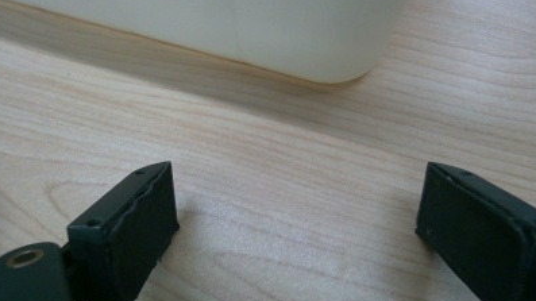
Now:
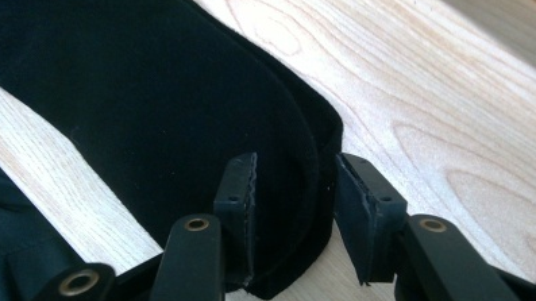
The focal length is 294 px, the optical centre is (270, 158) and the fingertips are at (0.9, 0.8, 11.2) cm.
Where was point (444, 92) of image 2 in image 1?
[104, 138]
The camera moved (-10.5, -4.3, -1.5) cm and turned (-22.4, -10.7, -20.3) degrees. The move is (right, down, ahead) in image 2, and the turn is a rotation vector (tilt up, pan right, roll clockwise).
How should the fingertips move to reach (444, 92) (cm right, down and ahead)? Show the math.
Same point in image 1: (104, 138)
Lens distortion: small
Corrected for the turn = (104, 138) rotated by (22.4, 10.7, 20.3) degrees = (190, -31)
Shift in x = 190 - 444 = -254 px
Pixels from centre = 190 - 270 = -80 px
Depth = (focal length × move right - pixels from centre × move ahead) / shift = (294 × (-10.5) - (-80) × (-1.5)) / (-254) = (-3087 - 120) / (-254) = -3207 / (-254) = 12.6 cm
Right of the camera ≈ 7.6 cm
Down from the camera ≈ -2.9 cm
Offset = (right, down, depth) - fingertips = (7.6, -2.9, 12.6) - (0.9, 0.8, 11.2) = (6.7, -3.7, 1.4) cm
If I closed now, would that point be between the fingertips? no
